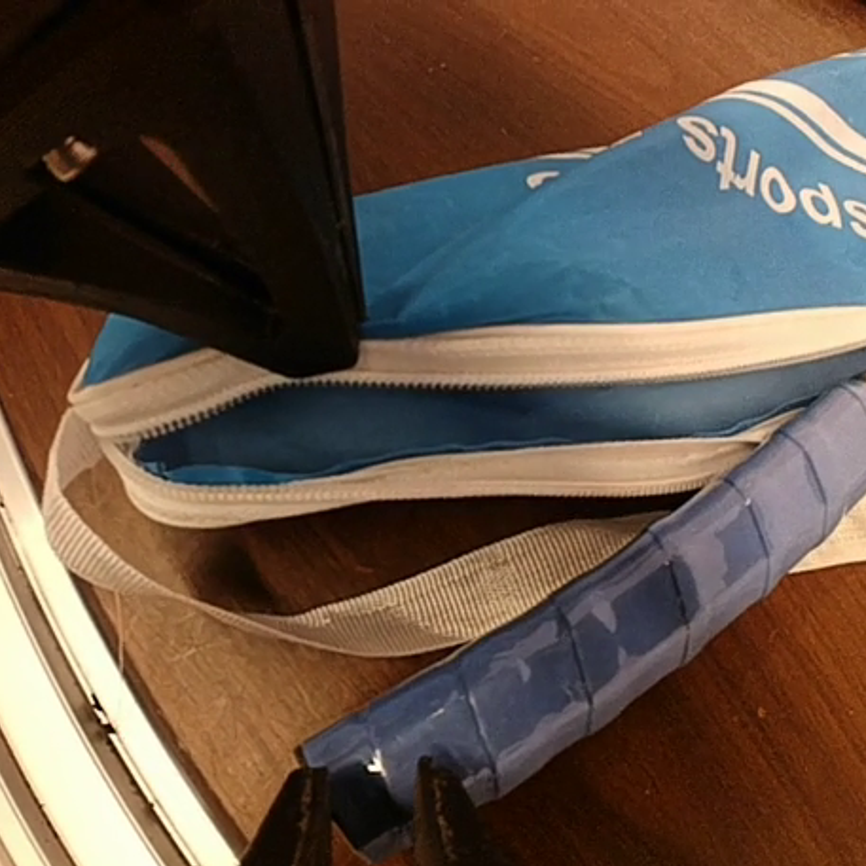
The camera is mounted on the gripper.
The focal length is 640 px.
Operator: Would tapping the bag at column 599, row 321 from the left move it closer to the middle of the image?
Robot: no
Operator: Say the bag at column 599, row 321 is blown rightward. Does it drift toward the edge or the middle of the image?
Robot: the edge
